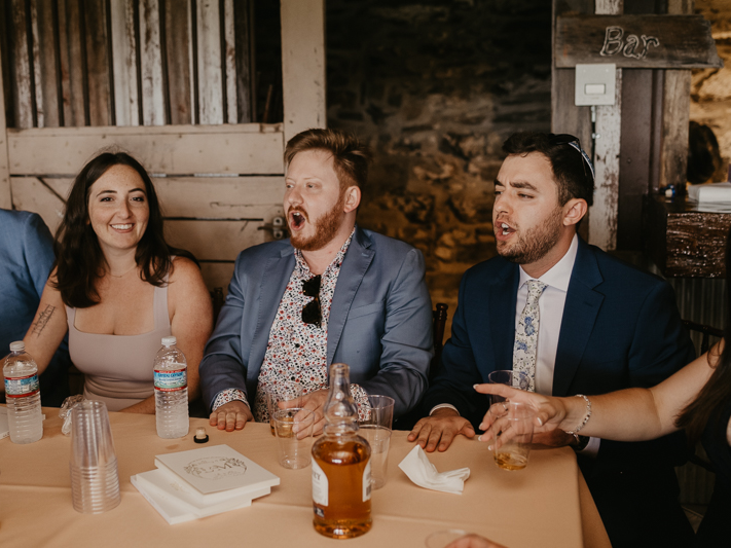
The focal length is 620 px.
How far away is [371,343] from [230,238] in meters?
1.32

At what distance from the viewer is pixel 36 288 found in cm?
263

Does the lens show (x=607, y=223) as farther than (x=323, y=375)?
Yes

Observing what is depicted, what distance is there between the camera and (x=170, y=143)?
317 cm

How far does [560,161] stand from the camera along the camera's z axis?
6.46ft

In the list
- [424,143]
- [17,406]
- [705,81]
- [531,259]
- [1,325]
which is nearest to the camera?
[17,406]

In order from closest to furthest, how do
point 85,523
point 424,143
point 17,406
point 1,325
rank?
point 85,523, point 17,406, point 1,325, point 424,143

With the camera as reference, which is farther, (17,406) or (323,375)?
(323,375)

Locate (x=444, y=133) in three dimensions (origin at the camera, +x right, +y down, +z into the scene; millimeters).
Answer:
(670, -1192, 5256)

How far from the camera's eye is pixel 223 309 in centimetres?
230

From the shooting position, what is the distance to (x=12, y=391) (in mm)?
1524

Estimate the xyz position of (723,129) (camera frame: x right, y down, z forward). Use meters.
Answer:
(2.15, -0.87, 3.75)

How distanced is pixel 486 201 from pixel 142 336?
3699 millimetres

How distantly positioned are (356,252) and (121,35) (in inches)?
76.9

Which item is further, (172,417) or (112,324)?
(112,324)

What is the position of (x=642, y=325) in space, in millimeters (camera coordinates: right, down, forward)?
(827, 154, 1866)

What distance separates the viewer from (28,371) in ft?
5.14

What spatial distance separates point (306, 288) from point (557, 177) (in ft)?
3.07

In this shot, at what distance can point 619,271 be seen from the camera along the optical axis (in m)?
1.94

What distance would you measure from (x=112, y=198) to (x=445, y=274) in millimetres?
3534

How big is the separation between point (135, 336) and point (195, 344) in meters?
0.22

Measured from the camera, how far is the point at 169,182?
3.20 meters

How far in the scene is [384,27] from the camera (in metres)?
5.20
